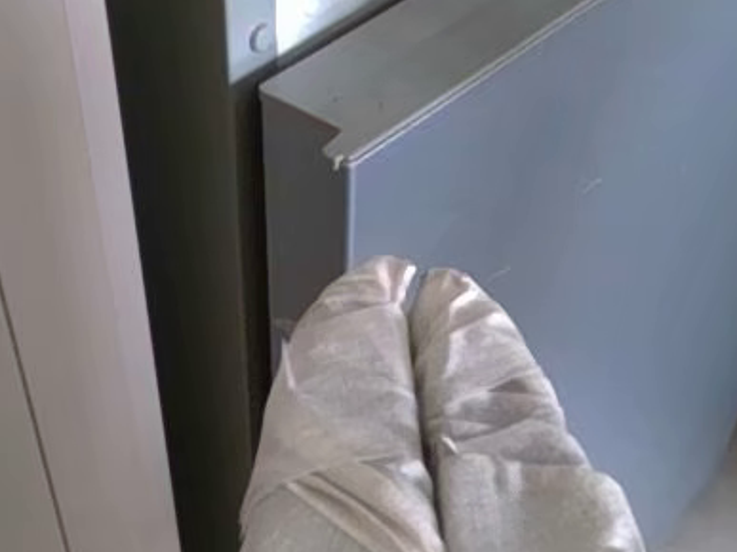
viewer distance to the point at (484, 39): 20.1 in.
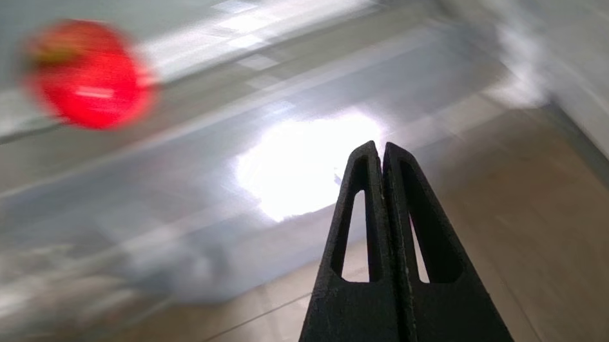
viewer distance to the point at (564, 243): 43.4 in.
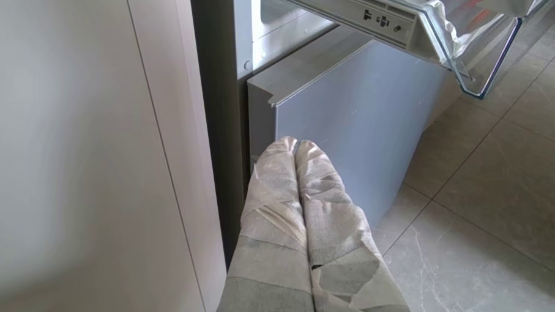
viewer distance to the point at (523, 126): 66.0 in.
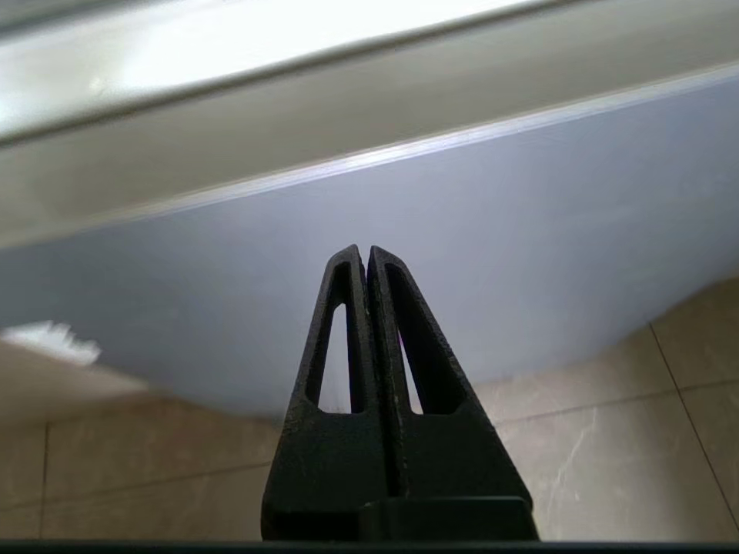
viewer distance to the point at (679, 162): 11.8 in.
